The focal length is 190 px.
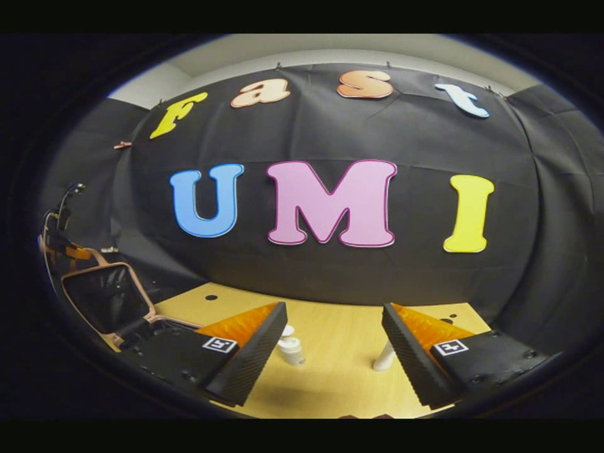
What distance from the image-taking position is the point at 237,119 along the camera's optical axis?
539mm

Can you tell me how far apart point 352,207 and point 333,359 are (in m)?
0.46

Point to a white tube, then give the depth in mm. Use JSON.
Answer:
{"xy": [384, 358], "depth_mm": 271}

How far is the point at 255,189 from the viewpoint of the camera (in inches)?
22.47

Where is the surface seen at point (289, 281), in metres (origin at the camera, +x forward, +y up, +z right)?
(0.620, -0.208, -0.048)

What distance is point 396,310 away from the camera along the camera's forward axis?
4.52 inches

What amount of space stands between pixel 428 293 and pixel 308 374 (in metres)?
0.50

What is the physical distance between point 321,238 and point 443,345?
0.50m

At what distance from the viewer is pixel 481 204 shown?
39.2 centimetres

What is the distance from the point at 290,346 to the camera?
1.010 feet

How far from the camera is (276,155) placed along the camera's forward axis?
53.5 centimetres

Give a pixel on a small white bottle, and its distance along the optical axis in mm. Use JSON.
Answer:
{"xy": [292, 350], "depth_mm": 307}

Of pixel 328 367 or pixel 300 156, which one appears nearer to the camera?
pixel 328 367

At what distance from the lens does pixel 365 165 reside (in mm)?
478

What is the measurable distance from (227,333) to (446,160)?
64.4cm

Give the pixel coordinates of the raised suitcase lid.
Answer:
[105, 296]

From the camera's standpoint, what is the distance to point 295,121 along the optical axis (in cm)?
50.3

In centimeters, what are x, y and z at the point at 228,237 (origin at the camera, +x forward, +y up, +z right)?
(63.4, -3.8, -26.3)

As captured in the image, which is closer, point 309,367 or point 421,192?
point 309,367

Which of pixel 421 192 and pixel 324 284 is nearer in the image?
pixel 421 192
